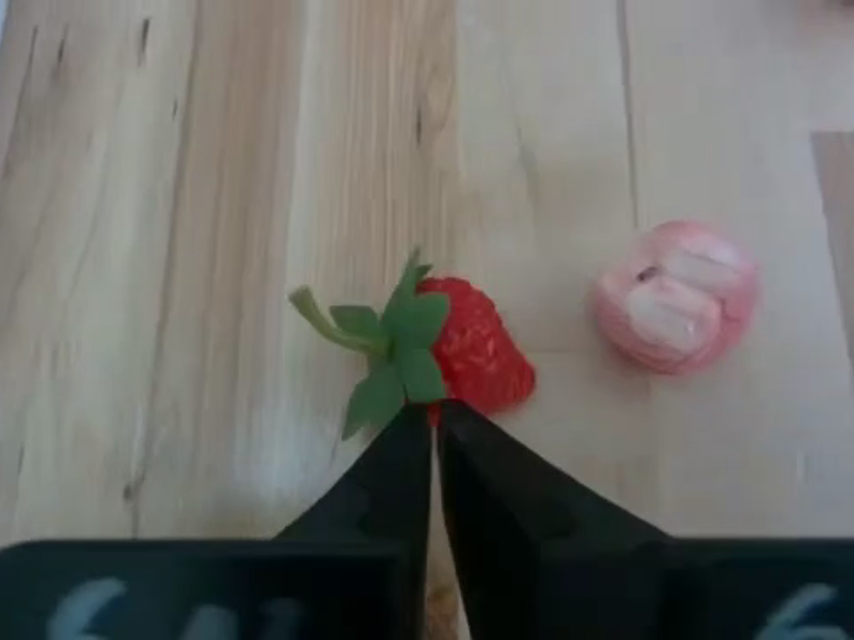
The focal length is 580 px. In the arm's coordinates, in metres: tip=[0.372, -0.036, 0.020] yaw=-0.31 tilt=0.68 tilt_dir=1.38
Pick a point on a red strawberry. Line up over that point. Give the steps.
Red strawberry: pixel (468, 345)
Going straight down, the gripper lands at: (430, 442)
Offset right in the picture ≈ 0.008 m
Offset up in the picture ≈ 0.017 m
Picture right, in the arm's axes = (cos(yaw), sin(yaw)) = (cos(-0.31), sin(-0.31)) = (0.952, -0.305)
Picture up, in the arm's axes = (-sin(yaw), cos(yaw)) = (0.305, 0.952)
Move = offset right · picture right + offset up · picture up = 0.008 · (0.952, -0.305) + 0.017 · (0.305, 0.952) = (0.013, 0.014) m
New position = tip + move = (0.372, -0.036) + (0.013, 0.014) = (0.385, -0.022) m
Length of the move = √(0.013² + 0.014²) = 0.019 m
Lined up before moving (within 0.02 m)? 0.019 < 0.02, so yes
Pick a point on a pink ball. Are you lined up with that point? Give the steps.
Pink ball: pixel (673, 297)
Going straight down, the gripper lands at: (430, 442)
Offset right in the picture ≈ 0.048 m
Offset up in the picture ≈ 0.024 m
Picture right, in the arm's axes = (cos(yaw), sin(yaw)) = (cos(-0.31), sin(-0.31)) = (0.952, -0.305)
Picture up, in the arm's axes = (-sin(yaw), cos(yaw)) = (0.305, 0.952)
Move = offset right · picture right + offset up · picture up = 0.048 · (0.952, -0.305) + 0.024 · (0.305, 0.952) = (0.053, 0.008) m
New position = tip + move = (0.372, -0.036) + (0.053, 0.008) = (0.425, -0.028) m
Length of the move = √(0.053² + 0.008²) = 0.054 m
Lined up (within 0.02 m)? 0.054 ≥ 0.02, so no
